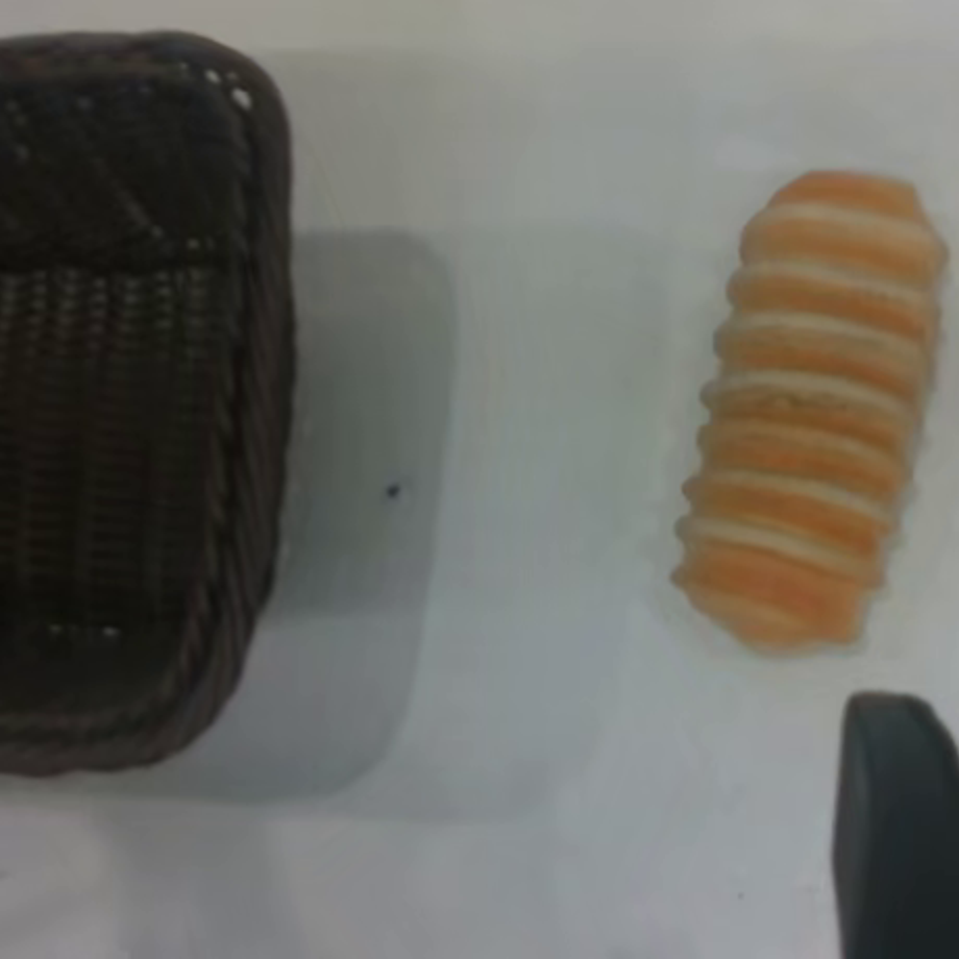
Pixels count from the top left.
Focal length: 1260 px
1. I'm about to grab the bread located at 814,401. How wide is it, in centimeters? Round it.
about 6 cm
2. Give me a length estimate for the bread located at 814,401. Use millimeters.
about 146 mm
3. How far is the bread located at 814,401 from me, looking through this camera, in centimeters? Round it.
about 36 cm
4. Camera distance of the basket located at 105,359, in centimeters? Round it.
about 45 cm
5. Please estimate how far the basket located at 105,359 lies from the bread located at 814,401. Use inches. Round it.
about 10 in
